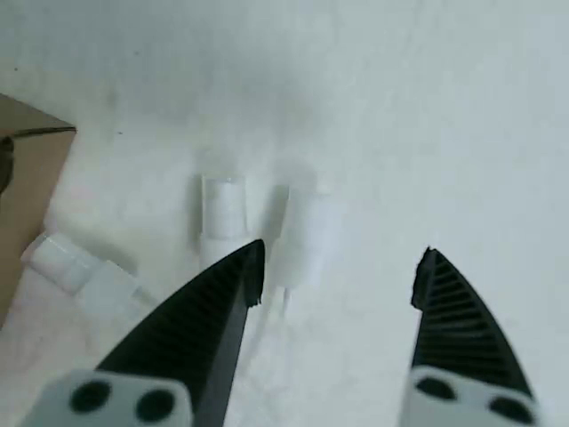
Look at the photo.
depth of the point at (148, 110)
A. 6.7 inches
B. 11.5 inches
A
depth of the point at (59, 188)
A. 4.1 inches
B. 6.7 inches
B
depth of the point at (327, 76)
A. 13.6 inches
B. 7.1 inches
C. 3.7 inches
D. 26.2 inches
B
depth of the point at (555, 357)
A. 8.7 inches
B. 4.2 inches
A
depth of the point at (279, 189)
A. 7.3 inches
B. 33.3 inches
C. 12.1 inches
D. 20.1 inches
A
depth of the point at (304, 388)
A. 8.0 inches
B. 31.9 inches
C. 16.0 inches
A
